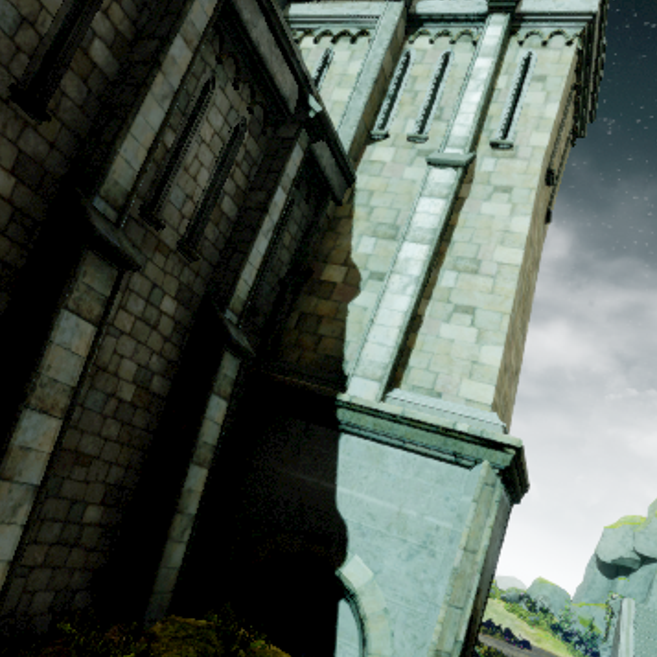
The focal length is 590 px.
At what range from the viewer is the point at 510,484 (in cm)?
1117

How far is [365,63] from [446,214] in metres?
4.89

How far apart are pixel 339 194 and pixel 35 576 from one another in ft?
31.0

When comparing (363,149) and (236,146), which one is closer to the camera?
(236,146)

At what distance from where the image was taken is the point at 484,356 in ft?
35.6

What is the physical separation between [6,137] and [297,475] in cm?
706

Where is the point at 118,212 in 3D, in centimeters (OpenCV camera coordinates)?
(-261, -142, 755)

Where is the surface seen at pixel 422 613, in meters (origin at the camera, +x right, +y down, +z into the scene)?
(1.54, 4.65, 9.23)

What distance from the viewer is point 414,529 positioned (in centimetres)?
979

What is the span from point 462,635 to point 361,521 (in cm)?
243

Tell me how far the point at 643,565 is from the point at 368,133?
1458 inches

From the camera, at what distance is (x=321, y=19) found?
16.1 m

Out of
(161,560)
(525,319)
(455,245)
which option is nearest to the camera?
(161,560)

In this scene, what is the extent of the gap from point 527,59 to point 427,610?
39.1 ft

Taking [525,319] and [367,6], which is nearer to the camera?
[525,319]

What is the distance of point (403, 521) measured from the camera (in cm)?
990

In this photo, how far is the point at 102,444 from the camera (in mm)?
8313

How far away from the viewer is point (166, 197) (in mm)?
8906

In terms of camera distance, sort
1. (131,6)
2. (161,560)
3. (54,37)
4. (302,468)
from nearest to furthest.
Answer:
(54,37), (131,6), (161,560), (302,468)

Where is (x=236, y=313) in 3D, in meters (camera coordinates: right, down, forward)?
(-1.57, -0.22, 10.26)

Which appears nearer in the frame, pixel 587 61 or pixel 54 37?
pixel 54 37

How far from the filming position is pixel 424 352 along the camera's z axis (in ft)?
37.0

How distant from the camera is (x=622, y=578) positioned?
38.6 metres
